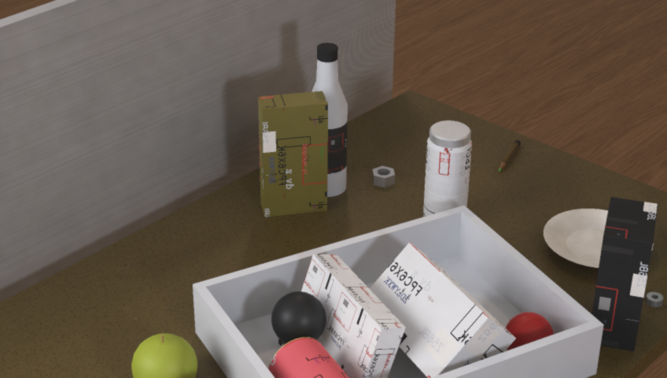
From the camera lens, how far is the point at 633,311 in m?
1.513

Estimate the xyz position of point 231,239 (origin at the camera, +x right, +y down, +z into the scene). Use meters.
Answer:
(-0.144, 0.071, 1.752)

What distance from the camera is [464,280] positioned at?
65.55 inches

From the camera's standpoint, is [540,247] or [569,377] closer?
[569,377]

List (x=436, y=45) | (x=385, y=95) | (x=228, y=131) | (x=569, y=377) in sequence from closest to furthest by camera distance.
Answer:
(x=569, y=377) → (x=228, y=131) → (x=385, y=95) → (x=436, y=45)

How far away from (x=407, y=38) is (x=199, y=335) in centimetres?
249.4

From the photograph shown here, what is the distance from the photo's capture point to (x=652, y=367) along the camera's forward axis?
8.362ft

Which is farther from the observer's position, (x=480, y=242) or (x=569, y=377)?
(x=480, y=242)

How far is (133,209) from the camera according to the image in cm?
181.4

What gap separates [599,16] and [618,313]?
8.953ft

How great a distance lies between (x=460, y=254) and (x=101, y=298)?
1.607 ft

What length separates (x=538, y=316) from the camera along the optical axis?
1500 mm

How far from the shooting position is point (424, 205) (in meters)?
1.771

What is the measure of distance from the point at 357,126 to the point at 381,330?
681mm

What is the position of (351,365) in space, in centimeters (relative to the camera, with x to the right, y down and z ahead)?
(2.2, 20.7, 145.7)

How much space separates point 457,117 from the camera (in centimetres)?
207.0

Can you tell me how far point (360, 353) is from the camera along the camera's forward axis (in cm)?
144.4

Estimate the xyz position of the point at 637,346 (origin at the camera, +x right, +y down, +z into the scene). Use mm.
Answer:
(381, 198, 1552)

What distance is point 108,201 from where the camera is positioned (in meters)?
1.770

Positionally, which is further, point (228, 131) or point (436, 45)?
point (436, 45)

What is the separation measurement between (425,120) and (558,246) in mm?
422

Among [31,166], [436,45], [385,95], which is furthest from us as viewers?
[436,45]

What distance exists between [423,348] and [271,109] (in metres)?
0.441
